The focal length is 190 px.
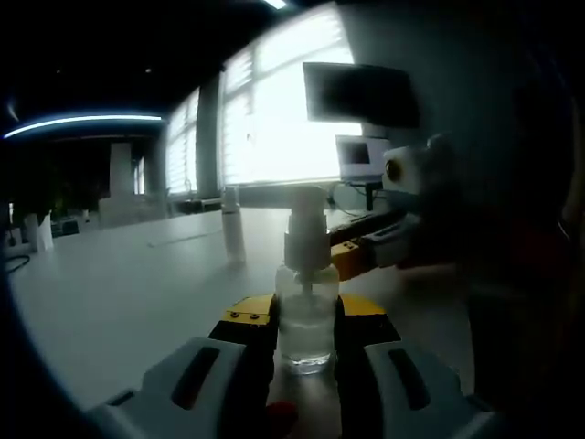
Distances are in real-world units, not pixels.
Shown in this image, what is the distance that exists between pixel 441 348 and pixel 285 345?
4.37 inches

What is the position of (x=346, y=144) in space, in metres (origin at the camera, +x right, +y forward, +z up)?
(0.248, 0.939, 0.361)

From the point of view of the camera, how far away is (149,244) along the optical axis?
0.411 metres

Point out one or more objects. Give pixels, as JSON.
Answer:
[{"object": "white table", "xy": [118, 283]}]

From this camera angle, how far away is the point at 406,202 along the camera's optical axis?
17.4 centimetres

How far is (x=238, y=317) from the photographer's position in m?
0.082

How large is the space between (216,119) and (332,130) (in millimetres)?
1597

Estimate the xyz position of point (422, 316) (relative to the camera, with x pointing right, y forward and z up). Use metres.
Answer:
(0.107, 0.128, -0.087)

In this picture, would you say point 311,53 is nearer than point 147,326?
No

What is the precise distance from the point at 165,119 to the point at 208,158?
208.8 centimetres

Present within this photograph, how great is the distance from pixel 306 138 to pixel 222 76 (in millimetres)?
1744

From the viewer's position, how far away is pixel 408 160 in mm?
156

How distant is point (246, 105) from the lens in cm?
179.2

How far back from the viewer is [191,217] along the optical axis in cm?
90.4

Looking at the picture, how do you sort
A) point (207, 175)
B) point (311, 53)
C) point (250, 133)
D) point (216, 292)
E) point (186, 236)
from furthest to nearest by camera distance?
point (207, 175), point (250, 133), point (311, 53), point (186, 236), point (216, 292)

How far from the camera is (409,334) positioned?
0.112 meters

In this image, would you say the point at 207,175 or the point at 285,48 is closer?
the point at 285,48

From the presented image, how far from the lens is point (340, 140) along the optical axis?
934 mm
